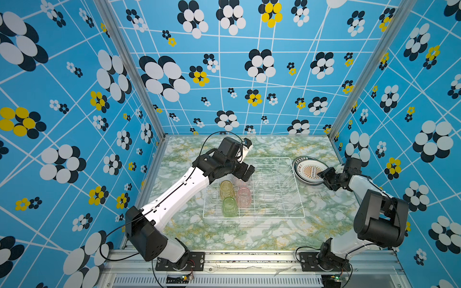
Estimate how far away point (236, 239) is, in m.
0.81
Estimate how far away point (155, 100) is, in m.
1.05
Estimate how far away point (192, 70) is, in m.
0.92
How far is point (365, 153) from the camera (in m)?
0.94
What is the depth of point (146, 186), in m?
1.04
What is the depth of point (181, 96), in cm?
103.2
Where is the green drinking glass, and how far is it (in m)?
(230, 209), 0.791 m
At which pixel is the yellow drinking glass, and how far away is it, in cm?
(227, 189), 84.3 cm
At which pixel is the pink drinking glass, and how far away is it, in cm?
(244, 197), 82.9 cm
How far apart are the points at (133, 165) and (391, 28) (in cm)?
136.0
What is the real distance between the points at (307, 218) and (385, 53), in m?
0.85
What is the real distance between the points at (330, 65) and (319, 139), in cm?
48.1
